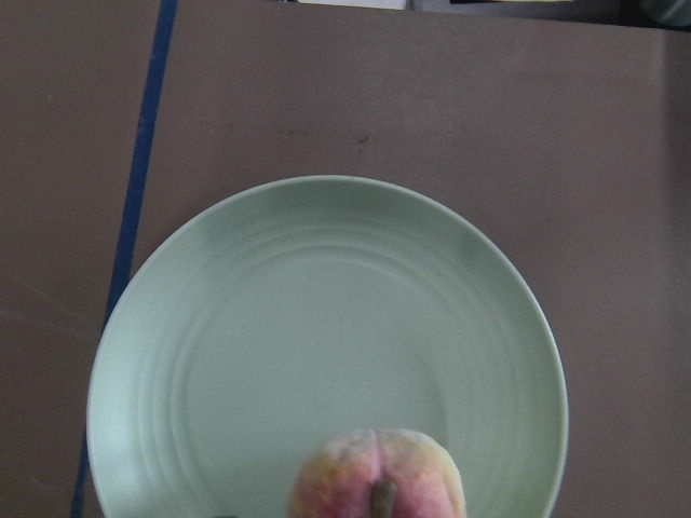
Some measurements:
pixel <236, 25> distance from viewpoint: 29 centimeters
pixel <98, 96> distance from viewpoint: 29 centimeters
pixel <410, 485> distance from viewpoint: 19 centimeters
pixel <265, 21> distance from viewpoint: 29 centimeters
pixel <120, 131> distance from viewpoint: 29 centimeters
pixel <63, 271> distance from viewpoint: 28 centimeters
